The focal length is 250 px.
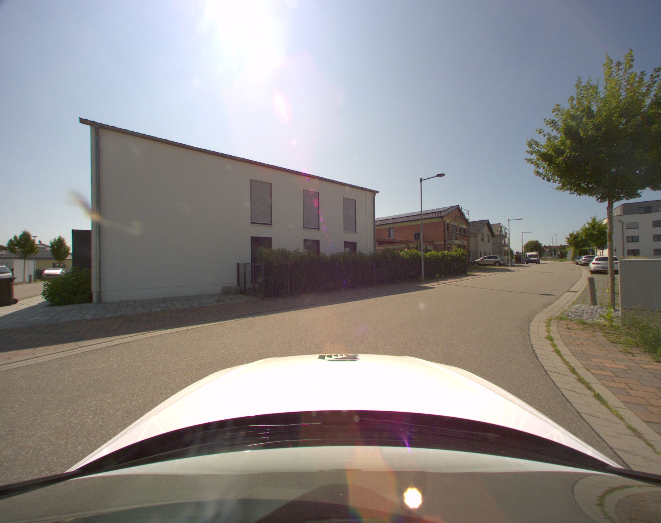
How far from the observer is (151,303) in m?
8.38

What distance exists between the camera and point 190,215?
10110 millimetres

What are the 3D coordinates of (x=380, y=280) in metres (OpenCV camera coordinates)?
(2.52, 1.10, 13.70)

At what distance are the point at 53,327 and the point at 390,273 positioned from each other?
1256 cm

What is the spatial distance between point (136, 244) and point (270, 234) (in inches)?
205

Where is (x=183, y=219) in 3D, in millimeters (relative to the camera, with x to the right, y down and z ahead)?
(-6107, -1606, 9979)

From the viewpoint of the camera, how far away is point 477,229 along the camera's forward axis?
3914cm

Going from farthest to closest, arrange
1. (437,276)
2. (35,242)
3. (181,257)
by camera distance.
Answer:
(35,242) > (437,276) > (181,257)

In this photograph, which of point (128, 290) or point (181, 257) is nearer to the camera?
point (128, 290)

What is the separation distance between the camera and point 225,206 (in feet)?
36.1

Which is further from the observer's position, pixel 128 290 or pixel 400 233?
pixel 400 233

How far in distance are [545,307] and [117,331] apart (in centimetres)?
1119

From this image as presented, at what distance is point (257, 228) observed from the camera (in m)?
11.9

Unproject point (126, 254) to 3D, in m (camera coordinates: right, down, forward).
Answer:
(-7.49, -0.20, 8.86)

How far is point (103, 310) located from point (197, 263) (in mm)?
3435

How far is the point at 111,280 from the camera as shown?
860cm

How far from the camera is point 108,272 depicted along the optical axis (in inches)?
338

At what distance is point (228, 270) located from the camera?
36.1 ft

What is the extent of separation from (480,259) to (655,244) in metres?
45.9

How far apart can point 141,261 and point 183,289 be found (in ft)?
5.69

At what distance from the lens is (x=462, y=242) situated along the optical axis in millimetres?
28842

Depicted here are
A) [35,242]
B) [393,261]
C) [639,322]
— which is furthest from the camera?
[35,242]

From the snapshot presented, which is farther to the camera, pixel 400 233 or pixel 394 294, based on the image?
pixel 400 233
